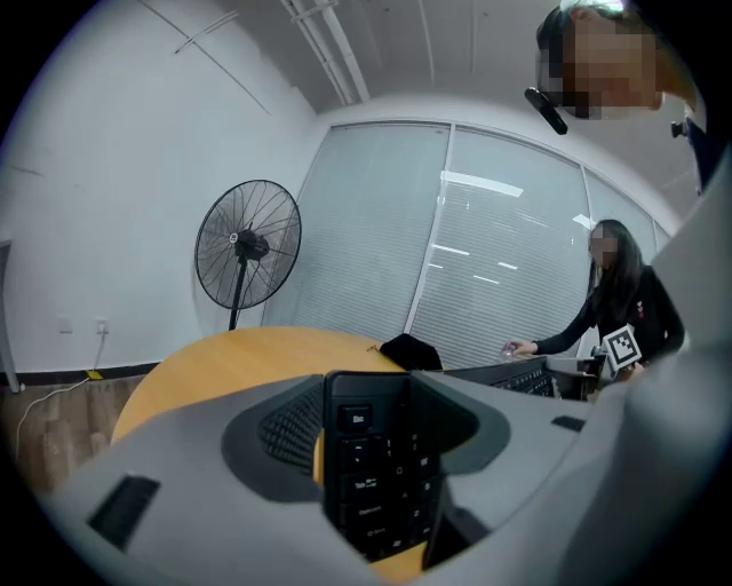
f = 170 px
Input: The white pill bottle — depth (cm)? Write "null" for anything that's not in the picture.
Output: null
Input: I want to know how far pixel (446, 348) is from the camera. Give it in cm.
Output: 86.1 centimetres.
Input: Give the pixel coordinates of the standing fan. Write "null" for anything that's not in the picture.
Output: (246, 246)
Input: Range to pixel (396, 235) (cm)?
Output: 100.0 centimetres.
